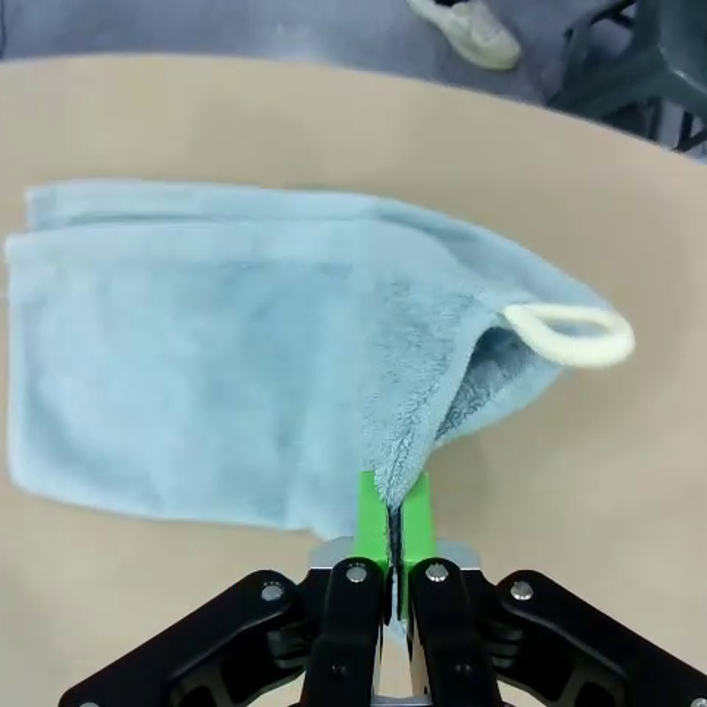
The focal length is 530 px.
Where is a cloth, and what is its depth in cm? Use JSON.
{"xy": [217, 383], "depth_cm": 27.8}
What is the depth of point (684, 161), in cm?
28.4
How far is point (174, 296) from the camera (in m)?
0.27
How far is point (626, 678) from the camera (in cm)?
7.4
